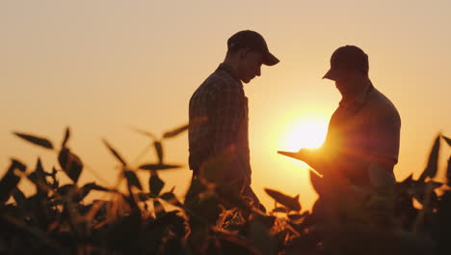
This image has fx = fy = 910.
What's the range from the camera to the dark cap at pixel <252, 44> in metres? Round it.

5.0 metres.

How long would the dark cap at pixel <252, 44> be if I held it up to a ruler in metres? Round it.

0.3 metres.

